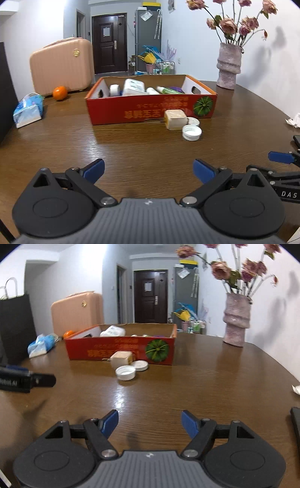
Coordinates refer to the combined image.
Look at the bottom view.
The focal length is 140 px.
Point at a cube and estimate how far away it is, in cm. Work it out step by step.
Pixel: (121, 358)
Edge pixels: (110, 362), (133, 355)
Size in pixels = sqrt((133 - 110)^2 + (362 - 355)^2) = 24 px
Actual size ≈ 5.6 cm
Distance = focal length * actual size / size in pixels = 140 * 5.6 / 24 = 32.7 cm
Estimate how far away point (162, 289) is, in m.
3.847
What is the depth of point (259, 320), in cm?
53.4
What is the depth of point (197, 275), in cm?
217.2
